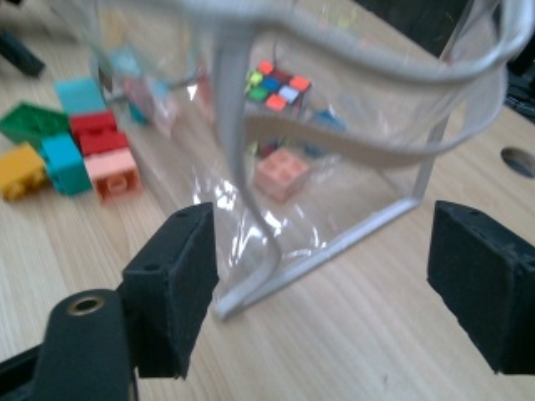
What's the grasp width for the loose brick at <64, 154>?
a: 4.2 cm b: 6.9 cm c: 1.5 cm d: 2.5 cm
d
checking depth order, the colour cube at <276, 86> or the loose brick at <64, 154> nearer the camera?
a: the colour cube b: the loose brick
b
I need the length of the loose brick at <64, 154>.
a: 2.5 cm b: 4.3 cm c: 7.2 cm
b
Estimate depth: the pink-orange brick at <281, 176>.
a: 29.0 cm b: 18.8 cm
a
